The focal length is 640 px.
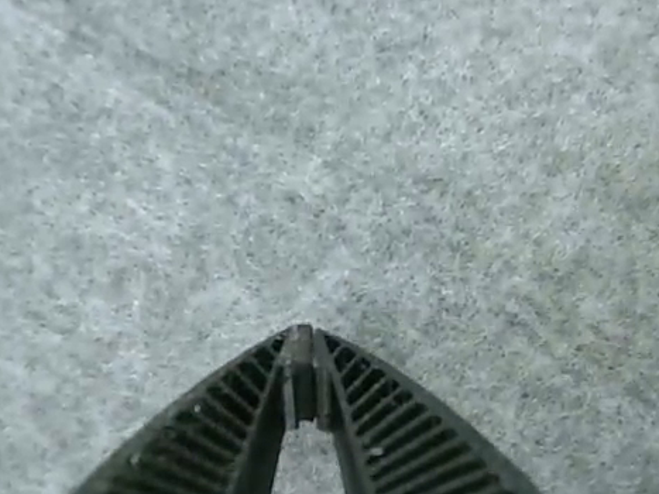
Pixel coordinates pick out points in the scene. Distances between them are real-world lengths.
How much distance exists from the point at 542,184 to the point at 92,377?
0.111 metres

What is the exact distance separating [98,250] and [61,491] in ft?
0.176

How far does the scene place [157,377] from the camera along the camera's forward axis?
144 mm

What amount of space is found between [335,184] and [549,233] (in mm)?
52

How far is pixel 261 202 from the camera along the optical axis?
145 mm

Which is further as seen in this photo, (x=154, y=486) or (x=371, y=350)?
(x=371, y=350)

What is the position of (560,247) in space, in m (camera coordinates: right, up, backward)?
(0.054, 0.000, -0.150)

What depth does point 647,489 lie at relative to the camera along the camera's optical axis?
15.4cm

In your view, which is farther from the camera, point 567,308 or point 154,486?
point 567,308

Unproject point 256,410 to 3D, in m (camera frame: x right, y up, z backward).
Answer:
(-0.012, -0.028, -0.110)

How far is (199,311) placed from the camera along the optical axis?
0.474ft

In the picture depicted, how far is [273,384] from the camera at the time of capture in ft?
0.379

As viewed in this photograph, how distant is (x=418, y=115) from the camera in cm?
14.7

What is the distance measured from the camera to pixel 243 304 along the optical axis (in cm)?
14.5

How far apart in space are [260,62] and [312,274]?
49 mm

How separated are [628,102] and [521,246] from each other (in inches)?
1.67

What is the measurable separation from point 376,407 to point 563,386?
0.219ft

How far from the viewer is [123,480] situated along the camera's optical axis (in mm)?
88

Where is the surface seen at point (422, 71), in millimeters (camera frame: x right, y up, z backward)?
(21, 40, -146)

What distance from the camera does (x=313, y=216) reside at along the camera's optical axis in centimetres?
14.6
